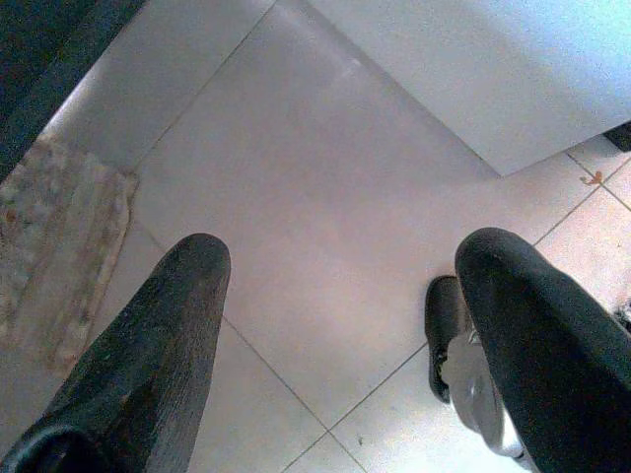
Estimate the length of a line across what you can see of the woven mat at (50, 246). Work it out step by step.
Actual span ~ 36.8 cm
Endpoints: (15, 351), (82, 152)
Apparent span = sqrt((82 - 15)**2 + (351 - 152)**2) = 210 px
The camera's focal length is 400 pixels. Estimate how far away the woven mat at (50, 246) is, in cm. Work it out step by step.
Depth = focal length * actual span / apparent span = 400 * 36.8 / 210 = 70.1 cm
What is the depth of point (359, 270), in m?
0.65
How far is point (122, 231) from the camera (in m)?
0.72
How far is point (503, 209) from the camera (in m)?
0.61
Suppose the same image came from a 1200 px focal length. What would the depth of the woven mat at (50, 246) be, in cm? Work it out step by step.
Depth = focal length * actual span / apparent span = 1200 * 36.8 / 210 = 210.3 cm
